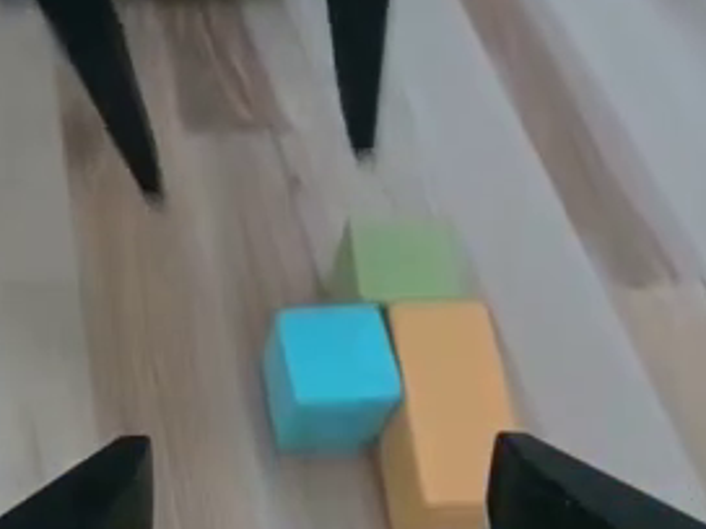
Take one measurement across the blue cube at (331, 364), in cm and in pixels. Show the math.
Physical size ≈ 4.3 cm
Edge pixels: (328, 306), (336, 453)
Apparent size = √((336 - 328)² + (453 - 306)²) = 147 px
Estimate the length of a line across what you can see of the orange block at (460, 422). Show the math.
Physical size ≈ 3.3 cm
Edge pixels: (390, 422), (515, 422)
Apparent size = 515 - 390 = 125 px
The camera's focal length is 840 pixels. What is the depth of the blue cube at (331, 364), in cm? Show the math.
Distance = focal length × physical size / apparent size = 840 × 4.3 / 147 = 24.6 cm
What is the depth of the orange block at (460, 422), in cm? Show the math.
Distance = focal length × physical size / apparent size = 840 × 3.3 / 125 = 22.2 cm
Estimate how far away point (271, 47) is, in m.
0.333
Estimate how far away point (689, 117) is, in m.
0.340
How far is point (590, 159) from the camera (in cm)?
32.0
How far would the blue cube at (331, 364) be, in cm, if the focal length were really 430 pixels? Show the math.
Distance = focal length × physical size / apparent size = 430 × 4.3 / 147 = 12.6 cm
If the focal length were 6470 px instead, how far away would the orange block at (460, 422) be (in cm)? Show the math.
Distance = focal length × physical size / apparent size = 6470 × 3.3 / 125 = 170.8 cm
